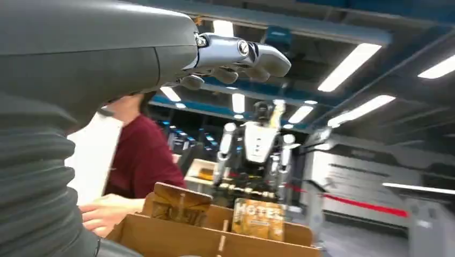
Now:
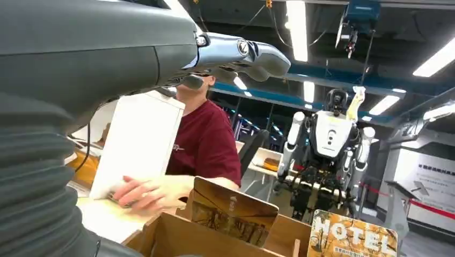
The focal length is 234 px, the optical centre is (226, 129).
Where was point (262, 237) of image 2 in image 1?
[202, 220]
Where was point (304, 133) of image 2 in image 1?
[235, 142]
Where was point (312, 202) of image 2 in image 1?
hidden
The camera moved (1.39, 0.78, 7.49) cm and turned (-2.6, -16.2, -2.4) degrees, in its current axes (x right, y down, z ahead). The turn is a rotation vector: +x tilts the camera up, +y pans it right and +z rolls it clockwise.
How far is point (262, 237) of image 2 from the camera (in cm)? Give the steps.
Match in image 1: (202, 220)
Lens distortion: small
Corrected for the turn = (202, 220) rotated by (2.6, 16.2, 2.4) degrees = (265, 209)
Shift in y = 209 - 237 = -28 px
Pixels from centre = 209 - 129 = 80 px
Depth = (focal length * move down - pixels from centre * move ahead) / shift = (234 * 0.78 - 80 * 7.49) / (-28) = (182.52 - 599.2) / (-28) = -416.68 / (-28) = 14.9 cm
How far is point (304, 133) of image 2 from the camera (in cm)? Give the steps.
Match in image 1: (235, 142)
Lens distortion: small
Corrected for the turn = (235, 142) rotated by (2.6, 16.2, 2.4) degrees = (303, 134)
Shift in x = 303 - 304 = -1 px, too small to triangulate
Depth by eye ~ 194.2 cm
